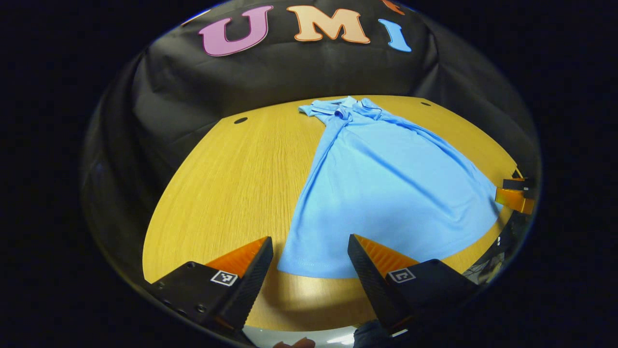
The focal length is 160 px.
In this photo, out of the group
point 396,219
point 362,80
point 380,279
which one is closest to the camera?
point 380,279

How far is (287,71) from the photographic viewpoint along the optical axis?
476 millimetres

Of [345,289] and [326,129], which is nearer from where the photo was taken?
[345,289]

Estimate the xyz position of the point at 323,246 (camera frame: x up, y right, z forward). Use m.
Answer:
(-0.088, 0.015, 0.154)

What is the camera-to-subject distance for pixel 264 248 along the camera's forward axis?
0.120 meters

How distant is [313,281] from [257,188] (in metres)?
0.172

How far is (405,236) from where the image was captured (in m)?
0.142

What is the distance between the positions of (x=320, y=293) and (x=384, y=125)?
1.280ft

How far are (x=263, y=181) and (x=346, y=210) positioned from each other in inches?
5.62

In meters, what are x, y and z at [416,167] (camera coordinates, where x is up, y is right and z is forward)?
(0.016, 0.179, 0.213)

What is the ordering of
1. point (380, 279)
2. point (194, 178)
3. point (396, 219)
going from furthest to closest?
1. point (194, 178)
2. point (396, 219)
3. point (380, 279)

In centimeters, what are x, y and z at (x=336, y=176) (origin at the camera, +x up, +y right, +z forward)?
(-0.1, 4.0, 22.9)

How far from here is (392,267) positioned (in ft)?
0.256

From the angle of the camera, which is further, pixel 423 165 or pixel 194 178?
pixel 194 178

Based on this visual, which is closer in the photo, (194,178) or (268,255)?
(268,255)

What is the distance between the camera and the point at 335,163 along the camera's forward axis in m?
0.251

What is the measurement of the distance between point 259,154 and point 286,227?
0.634 ft

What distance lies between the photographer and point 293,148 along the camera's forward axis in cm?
30.7

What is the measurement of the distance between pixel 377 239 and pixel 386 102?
615 millimetres

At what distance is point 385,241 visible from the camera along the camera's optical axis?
144 mm

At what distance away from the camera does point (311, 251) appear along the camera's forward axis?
0.151m

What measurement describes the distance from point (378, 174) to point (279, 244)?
0.588ft

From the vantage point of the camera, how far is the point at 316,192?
0.697 feet
